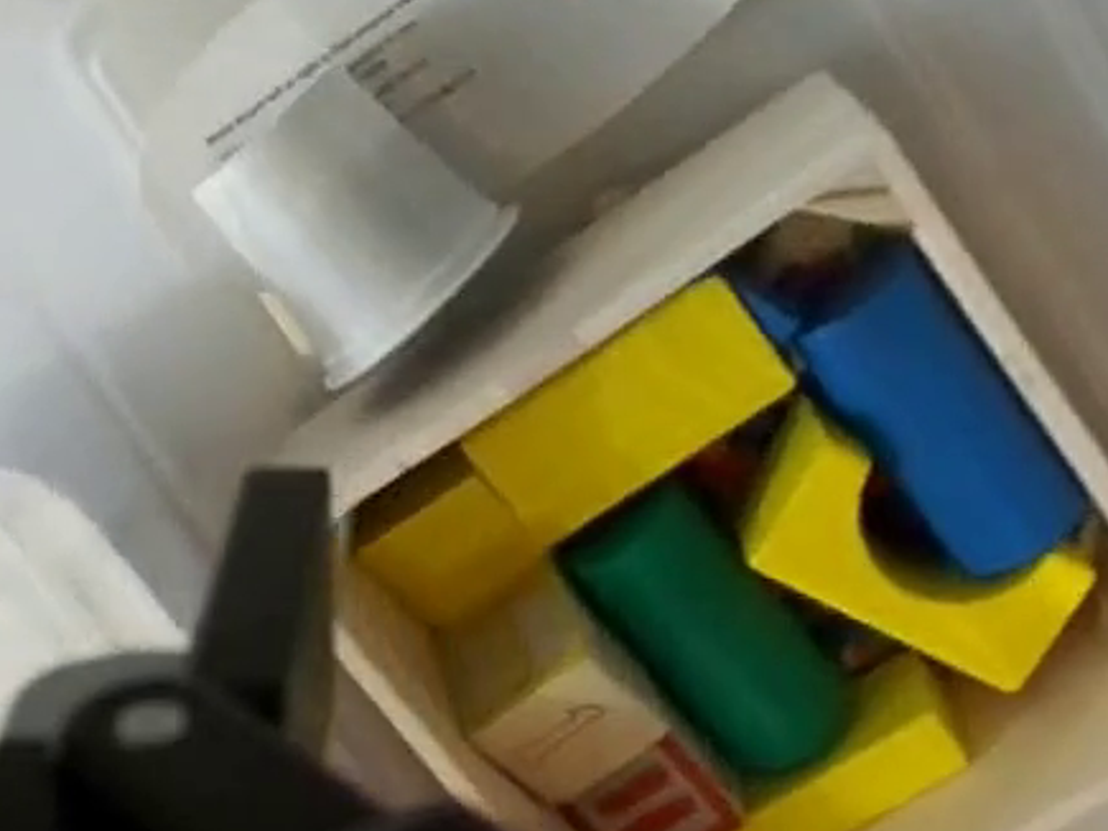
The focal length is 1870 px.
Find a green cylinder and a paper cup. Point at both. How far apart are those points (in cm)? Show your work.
Green cylinder: pixel (706, 628), depth ~ 36.9 cm
Paper cup: pixel (357, 212), depth ~ 33.8 cm
Offset across the image ~ 10.4 cm
Depth offset = 36.9 - 33.8 = 3.1 cm
Total distance = sqrt(offset across the image**2 + depth offset**2) = sqrt(10.4**2 + 3.1**2) = 10.9 cm
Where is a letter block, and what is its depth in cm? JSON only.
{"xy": [587, 725], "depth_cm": 36.1}
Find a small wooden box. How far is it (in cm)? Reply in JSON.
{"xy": [1048, 799], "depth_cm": 35.5}
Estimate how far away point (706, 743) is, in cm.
38.0
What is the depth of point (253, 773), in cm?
10.9
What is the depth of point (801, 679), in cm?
37.6
